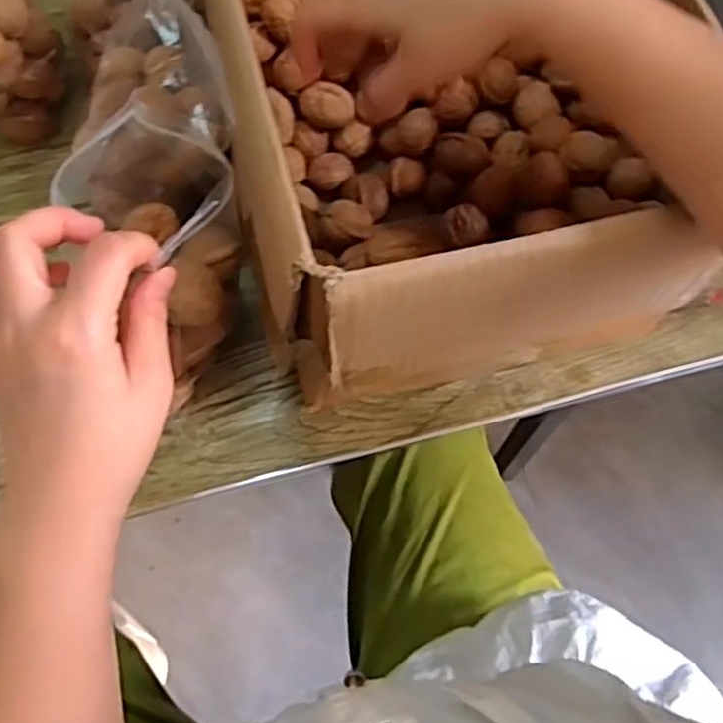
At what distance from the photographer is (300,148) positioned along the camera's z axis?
1.743 ft

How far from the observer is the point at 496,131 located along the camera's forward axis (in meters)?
0.519

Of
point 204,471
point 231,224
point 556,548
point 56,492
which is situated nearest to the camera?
point 56,492

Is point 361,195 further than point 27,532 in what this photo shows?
Yes

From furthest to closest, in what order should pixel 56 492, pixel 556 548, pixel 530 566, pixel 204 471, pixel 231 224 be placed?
pixel 556 548
pixel 530 566
pixel 204 471
pixel 231 224
pixel 56 492

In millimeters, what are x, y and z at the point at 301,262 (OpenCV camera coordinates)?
(-26, -43, 323)

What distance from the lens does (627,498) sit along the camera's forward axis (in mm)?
1191

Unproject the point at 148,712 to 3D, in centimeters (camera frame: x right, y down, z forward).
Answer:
(-18.1, 29.1, 70.1)

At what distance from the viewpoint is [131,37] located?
18.04 inches

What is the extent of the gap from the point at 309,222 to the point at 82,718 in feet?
0.977

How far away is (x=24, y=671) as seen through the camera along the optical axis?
32.9 cm

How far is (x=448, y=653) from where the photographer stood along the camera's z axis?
53.6cm

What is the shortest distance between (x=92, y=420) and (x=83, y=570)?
0.205 feet

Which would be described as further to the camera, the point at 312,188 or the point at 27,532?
the point at 312,188

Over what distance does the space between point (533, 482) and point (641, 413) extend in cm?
19.2

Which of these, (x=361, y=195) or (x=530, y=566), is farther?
(x=530, y=566)

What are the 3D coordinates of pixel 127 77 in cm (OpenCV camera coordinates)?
(-14.8, -18.0, 46.1)

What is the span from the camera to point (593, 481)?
1.199m

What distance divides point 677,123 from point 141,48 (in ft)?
1.073

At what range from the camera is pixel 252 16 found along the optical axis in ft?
1.636

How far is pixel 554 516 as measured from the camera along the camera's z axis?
120.3 centimetres

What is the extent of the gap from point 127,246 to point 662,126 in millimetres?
237

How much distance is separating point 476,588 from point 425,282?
360mm
